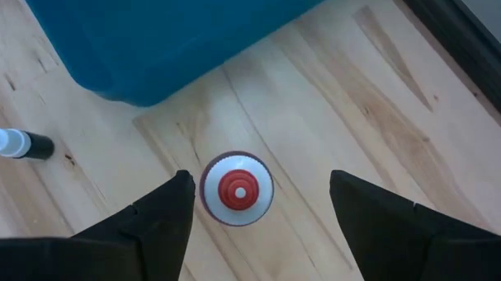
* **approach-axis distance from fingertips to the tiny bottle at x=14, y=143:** 5.4 cm.
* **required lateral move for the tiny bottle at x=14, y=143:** Left.
